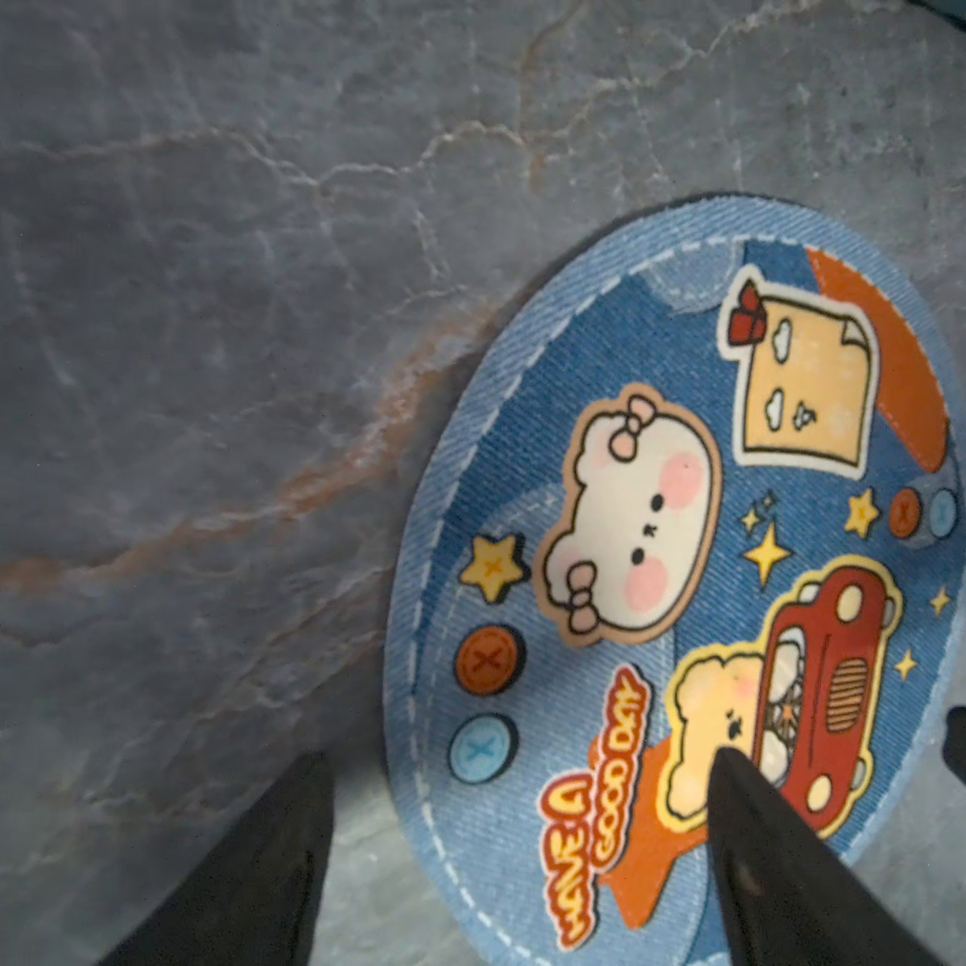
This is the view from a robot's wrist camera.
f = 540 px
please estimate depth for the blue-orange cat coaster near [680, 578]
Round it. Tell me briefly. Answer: Roughly 5 inches.
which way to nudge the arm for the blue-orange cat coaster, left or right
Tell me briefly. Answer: My answer: right.
